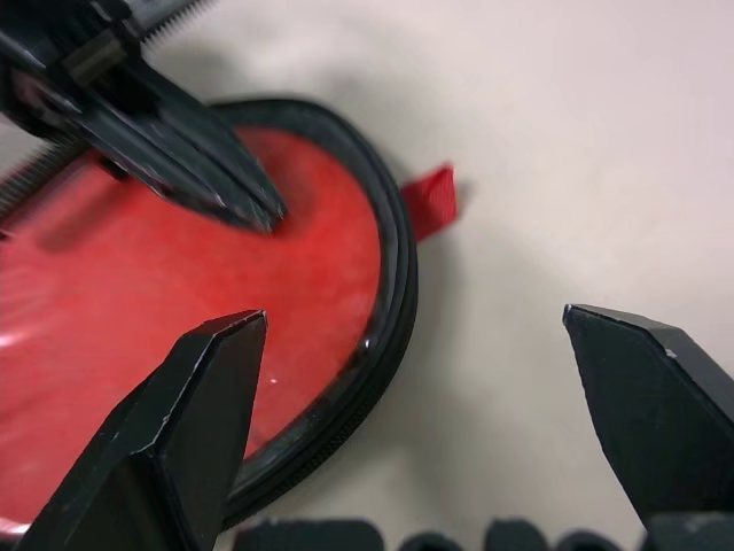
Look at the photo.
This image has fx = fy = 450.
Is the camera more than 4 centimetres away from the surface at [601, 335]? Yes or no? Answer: Yes.
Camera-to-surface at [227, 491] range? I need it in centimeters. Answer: 7.6
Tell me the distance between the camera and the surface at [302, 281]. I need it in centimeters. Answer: 15.3
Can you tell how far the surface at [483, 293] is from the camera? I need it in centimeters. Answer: 15.7
